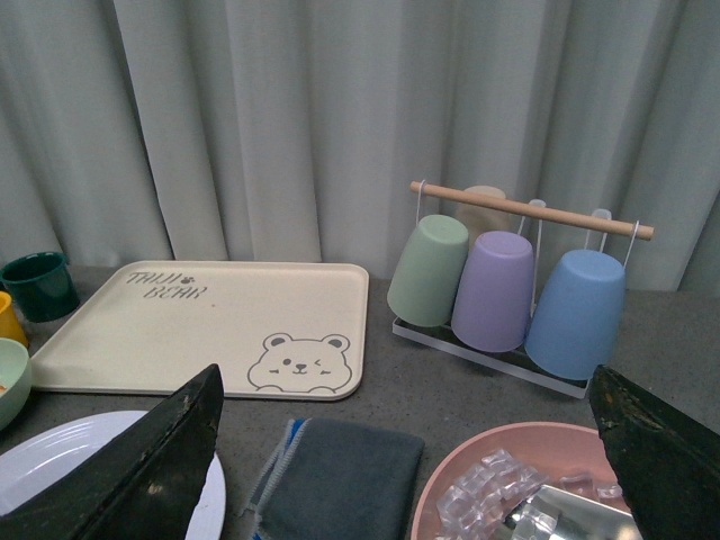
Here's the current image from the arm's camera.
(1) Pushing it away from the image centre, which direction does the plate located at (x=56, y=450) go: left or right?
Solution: Left.
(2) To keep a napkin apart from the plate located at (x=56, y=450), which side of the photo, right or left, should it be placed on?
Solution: Right.
